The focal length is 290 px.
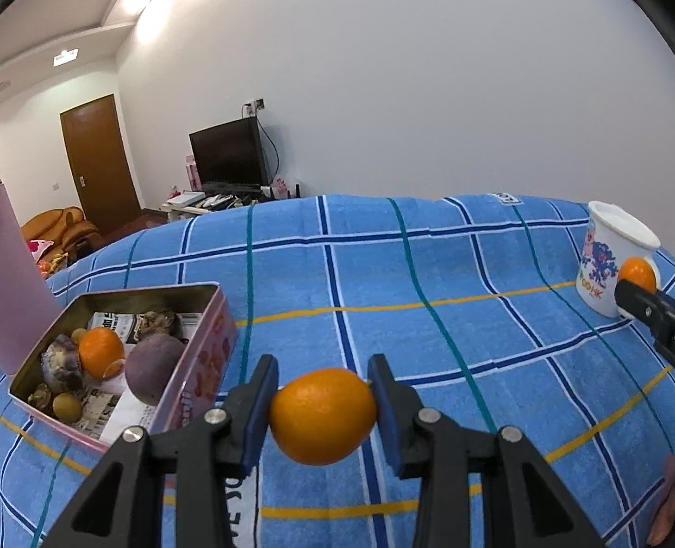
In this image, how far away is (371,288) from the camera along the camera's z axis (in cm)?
26.2

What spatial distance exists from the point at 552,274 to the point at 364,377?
10.26 inches

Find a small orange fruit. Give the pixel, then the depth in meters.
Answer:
[323, 416], 0.083 meters

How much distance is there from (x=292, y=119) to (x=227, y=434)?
167.0 centimetres

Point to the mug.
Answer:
[608,261]

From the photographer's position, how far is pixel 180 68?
1.70m

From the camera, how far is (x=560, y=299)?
22.9cm

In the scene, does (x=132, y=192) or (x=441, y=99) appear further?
(x=132, y=192)

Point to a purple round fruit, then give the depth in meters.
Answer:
(154, 368), 0.140 meters

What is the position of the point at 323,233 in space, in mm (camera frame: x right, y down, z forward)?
(-14, -41, 284)

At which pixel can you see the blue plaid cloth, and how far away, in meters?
(423,275), 0.271 meters

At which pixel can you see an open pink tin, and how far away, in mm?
[201, 363], 160 mm

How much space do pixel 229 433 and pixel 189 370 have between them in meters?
0.10

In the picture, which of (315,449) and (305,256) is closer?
(315,449)

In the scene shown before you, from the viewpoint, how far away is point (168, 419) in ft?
0.38

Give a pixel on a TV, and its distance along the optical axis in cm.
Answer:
[228,153], 165.5 cm

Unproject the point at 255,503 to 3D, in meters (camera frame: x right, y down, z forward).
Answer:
(-0.041, 0.119, 0.107)

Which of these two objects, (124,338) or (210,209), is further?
(210,209)

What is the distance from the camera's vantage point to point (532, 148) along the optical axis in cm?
84.3

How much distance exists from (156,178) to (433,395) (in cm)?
374.6

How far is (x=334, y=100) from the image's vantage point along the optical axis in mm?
1243

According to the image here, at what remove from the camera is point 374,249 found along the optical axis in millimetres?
278

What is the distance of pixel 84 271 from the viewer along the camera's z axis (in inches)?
10.84
